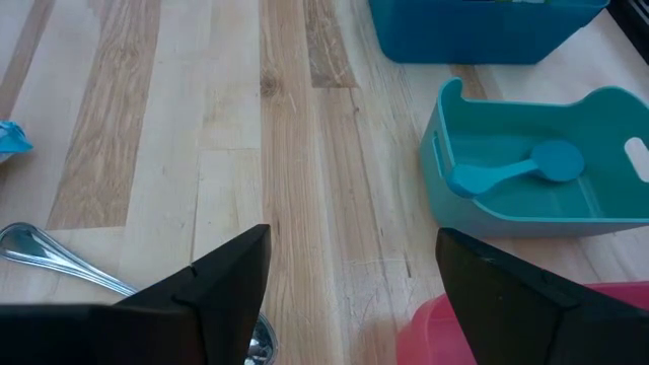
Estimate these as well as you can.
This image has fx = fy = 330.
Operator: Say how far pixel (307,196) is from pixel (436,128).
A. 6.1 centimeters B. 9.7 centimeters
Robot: B
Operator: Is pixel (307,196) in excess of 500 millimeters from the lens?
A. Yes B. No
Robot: B
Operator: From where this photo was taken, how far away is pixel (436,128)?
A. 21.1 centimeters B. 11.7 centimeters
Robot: A
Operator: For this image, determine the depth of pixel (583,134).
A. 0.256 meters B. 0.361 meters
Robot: A
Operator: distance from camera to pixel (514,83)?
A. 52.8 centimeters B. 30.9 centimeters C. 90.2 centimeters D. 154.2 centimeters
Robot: B
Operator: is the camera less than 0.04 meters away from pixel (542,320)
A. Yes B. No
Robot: B
